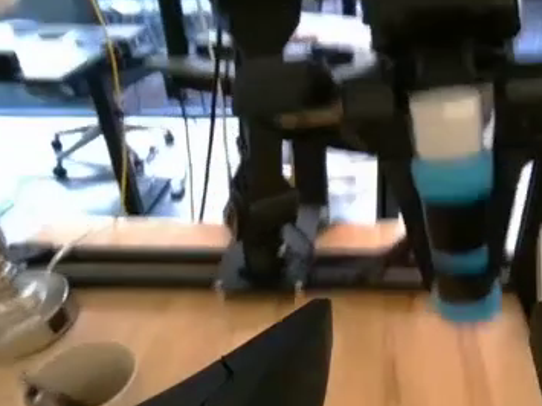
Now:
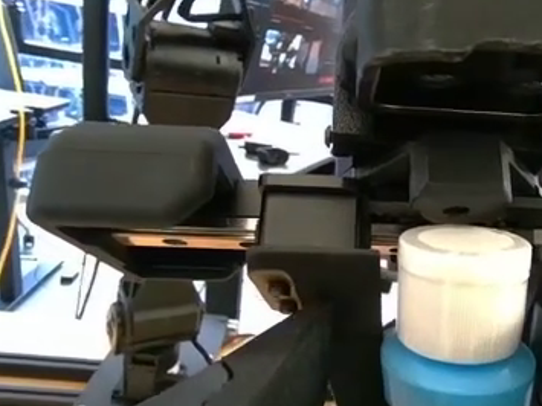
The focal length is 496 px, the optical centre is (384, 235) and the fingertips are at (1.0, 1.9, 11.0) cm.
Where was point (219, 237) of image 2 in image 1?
[325, 111]
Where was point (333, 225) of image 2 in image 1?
[381, 97]
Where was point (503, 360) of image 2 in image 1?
[472, 158]
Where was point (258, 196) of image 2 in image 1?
[340, 87]
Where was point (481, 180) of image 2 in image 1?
[453, 65]
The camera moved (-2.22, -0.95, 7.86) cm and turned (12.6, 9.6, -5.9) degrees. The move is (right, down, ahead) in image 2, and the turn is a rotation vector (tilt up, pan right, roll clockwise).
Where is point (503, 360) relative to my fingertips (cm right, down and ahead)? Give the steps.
Match in image 1: (472, 158)
Lens distortion: small
Without the rotation = (472, 158) rotated by (-12.6, -9.6, 5.9) degrees = (389, 273)
Shift in x = 389 − 503 = -114 px
Pixels from centre = 389 − 384 = 5 px
Depth = (focal length × move right − pixels from centre × move ahead) ÷ shift = (496 × (-2.22) − 5 × 7.86) ÷ (-114) = (-1101.12 − 39.3) ÷ (-114) = -1140.42 ÷ (-114) = 10.0 cm
Right of the camera = (x − centre x) × depth ÷ focal length = (503 − 384) × 10.0 ÷ 496 = 2.4 cm
Down from the camera = (y − centre y) × depth ÷ focal length = (360 − 235) × 10.0 ÷ 496 = 2.5 cm
Offset = (right, down, depth) − fingertips = (2.4, 2.5, 10.0) − (1.0, 1.9, 11.0) = (1.4, 0.6, -1.0) cm
Between the fingers? yes
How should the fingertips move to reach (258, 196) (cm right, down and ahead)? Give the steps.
Match in image 1: (340, 87)
Lens distortion: small
Without the rotation = (340, 87) rotated by (-12.6, -9.6, 5.9) degrees = (267, 190)
Shift in x = 267 − 258 = 9 px, too small to triangulate
Depth ≈ 11.8 cm
Right of the camera = (x − centre x) × depth ÷ focal length = (258 − 384) × 11.8 ÷ 496 = -3.0 cm
Down from the camera = (y − centre y) × depth ÷ focal length = (196 − 235) × 11.8 ÷ 496 = -0.9 cm
Offset = (right, down, depth) − fingertips = (-3.0, -0.9, 11.8) − (1.0, 1.9, 11.0) = (-4.0, -2.8, 0.8) cm
Between the fingers? no
